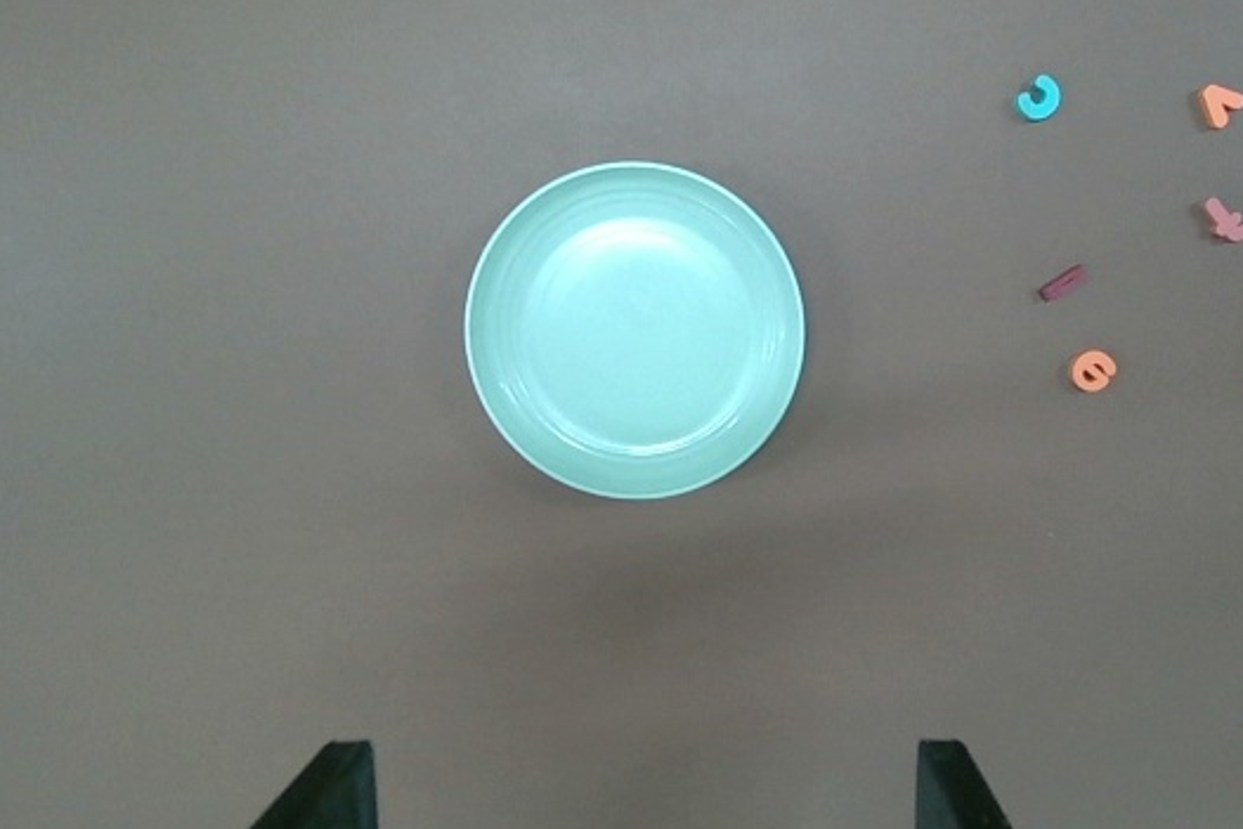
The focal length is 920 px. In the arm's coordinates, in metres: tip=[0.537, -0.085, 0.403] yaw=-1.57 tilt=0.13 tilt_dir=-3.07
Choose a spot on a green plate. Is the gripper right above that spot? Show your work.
Green plate: pixel (634, 331)
Spot straight below the gripper: (682, 372)
Error right in the image ≈ -0.028 m
Error up in the image ≈ 0.025 m
Image right, in the arm's axes = (cos(yaw), sin(yaw)) = (cos(-1.57), sin(-1.57)) = (0.001, -1.000)
Image up, in the arm's axes = (-sin(yaw), cos(yaw)) = (1.000, 0.001)
Move = error right × image right + error up × image up = -0.028 × (0.001, -1.000) + 0.025 × (1.000, 0.001) = (0.025, 0.028) m
Goal = tip + move = (0.537, -0.085) + (0.025, 0.028) = (0.562, -0.057) m
Length of the move = √(0.025² + 0.028²) = 0.038 m
Lined up (within 0.02 m)? 0.038 ≥ 0.02, so no
